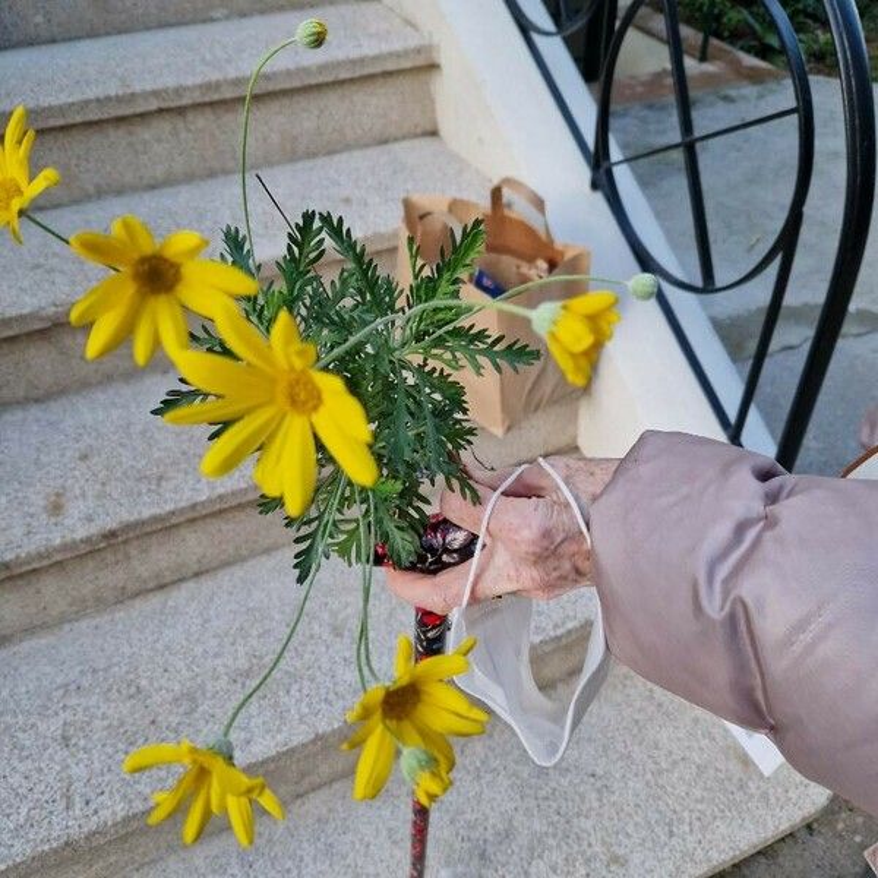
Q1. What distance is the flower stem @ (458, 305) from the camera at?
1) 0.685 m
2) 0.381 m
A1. 1) 0.685 m

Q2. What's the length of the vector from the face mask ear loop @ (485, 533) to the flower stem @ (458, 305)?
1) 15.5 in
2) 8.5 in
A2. 2) 8.5 in

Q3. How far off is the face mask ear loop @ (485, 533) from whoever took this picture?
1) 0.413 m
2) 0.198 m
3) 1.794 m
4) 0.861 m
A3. 4) 0.861 m

